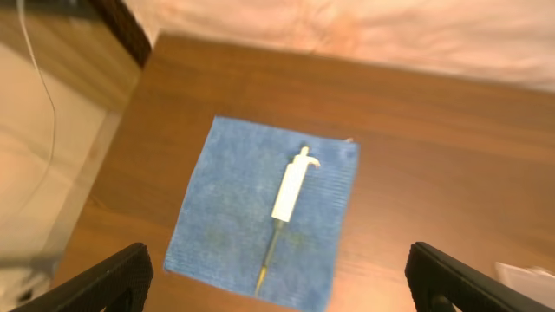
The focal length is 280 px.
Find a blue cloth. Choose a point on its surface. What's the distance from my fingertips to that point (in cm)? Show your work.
Where the fingertips would meet: pixel (272, 261), depth ≈ 9.6 cm
Blue cloth: pixel (224, 228), depth ≈ 50.2 cm
Forward = object depth − fingertip depth = 50.2 − 9.6 = 40.6 cm
Right of the fingertips ≈ -8.4 cm
Down from the fingertips ≈ 9.2 cm
Straight-line distance = √(forward² + right² + down²) = √(40.6² + (-8.4)² + 9.2²) = 42.5 cm
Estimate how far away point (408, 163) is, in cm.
50.8
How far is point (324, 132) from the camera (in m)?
0.539
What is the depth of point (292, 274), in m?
0.470
